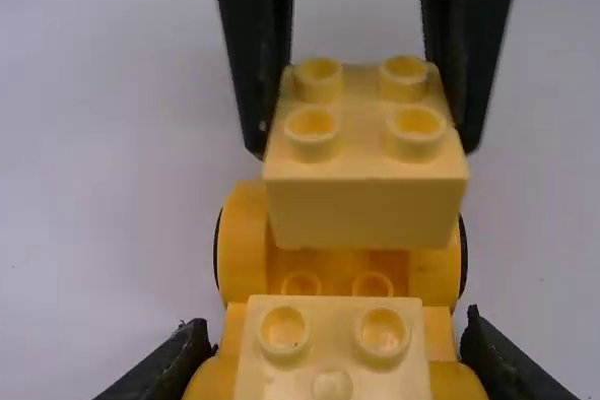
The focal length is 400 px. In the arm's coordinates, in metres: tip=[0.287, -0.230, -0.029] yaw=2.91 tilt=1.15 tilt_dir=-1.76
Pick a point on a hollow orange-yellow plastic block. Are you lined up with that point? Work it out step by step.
Hollow orange-yellow plastic block: pixel (364, 170)
Spot straight below the gripper: (327, 343)
Offset right in the picture ≈ 0.011 m
Offset up in the picture ≈ 0.011 m
Picture right, in the arm's axes = (cos(yaw), sin(yaw)) = (cos(2.91), sin(2.91)) = (-0.973, 0.230)
Picture up, in the arm's axes = (-sin(yaw), cos(yaw)) = (-0.230, -0.973)
Move = offset right × picture right + offset up × picture up = 0.011 × (-0.973, 0.230) + 0.011 × (-0.230, -0.973) = (-0.013, -0.008) m
Target = tip + move = (0.287, -0.230) + (-0.013, -0.008) = (0.274, -0.238) m
Distance to move = √((-0.013)² + (-0.008)²) = 0.015 m
Lined up (within 0.02 m)? 0.015 < 0.02, so yes
